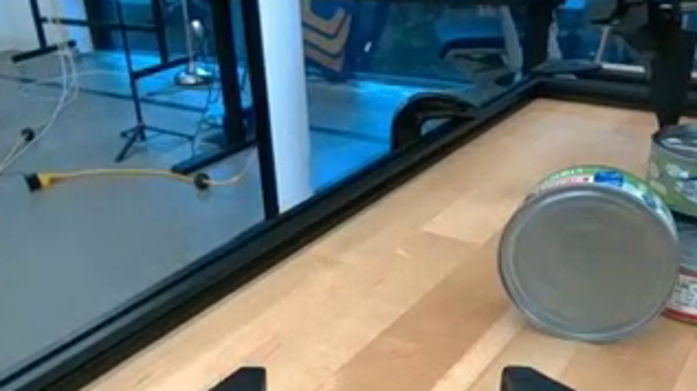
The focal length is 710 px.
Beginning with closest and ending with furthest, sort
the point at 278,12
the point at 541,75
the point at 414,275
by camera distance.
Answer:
the point at 414,275
the point at 541,75
the point at 278,12

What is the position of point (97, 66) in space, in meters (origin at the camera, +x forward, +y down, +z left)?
(5.018, -0.887, 1.750)

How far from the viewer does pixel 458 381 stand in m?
0.34

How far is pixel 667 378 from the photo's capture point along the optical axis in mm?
336

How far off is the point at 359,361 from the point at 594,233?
13.2 centimetres

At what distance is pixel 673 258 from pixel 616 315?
39mm

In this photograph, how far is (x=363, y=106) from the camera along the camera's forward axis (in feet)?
12.52

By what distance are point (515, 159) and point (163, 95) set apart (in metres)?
3.80

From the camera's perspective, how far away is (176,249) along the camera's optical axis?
2.52 meters

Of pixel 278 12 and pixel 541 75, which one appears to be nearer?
pixel 541 75

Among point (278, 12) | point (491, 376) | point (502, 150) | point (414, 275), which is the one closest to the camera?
point (491, 376)

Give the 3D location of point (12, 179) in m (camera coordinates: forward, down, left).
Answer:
(3.282, -0.075, 1.569)

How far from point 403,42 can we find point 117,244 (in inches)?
81.84

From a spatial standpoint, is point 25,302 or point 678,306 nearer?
point 678,306

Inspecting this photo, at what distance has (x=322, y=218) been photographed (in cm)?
50.4

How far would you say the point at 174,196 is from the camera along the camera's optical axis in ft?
9.79

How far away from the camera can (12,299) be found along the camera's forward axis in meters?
2.24

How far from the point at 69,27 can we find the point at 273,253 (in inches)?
180.98

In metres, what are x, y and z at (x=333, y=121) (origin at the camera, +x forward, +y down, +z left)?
(3.601, -0.357, 0.079)

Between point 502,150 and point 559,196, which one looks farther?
point 502,150

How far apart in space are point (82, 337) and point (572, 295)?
0.839 feet

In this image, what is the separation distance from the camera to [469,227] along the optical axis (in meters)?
0.50

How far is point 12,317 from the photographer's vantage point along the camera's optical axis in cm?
213.9
